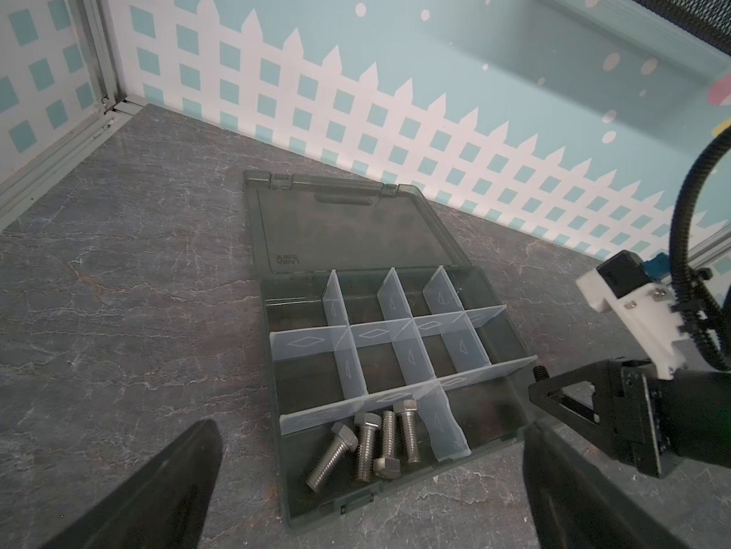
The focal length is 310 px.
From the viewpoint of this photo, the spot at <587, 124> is 51.3 cm away.
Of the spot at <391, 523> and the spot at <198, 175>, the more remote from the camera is the spot at <198, 175>.
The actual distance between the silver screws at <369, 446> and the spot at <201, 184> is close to 36.9 cm.
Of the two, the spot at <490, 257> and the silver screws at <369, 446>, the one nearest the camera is the silver screws at <369, 446>.
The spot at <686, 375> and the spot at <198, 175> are 53.7 cm apart.
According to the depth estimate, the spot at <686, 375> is 21.8 cm from the camera.
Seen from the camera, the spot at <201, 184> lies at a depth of 41.4 cm.
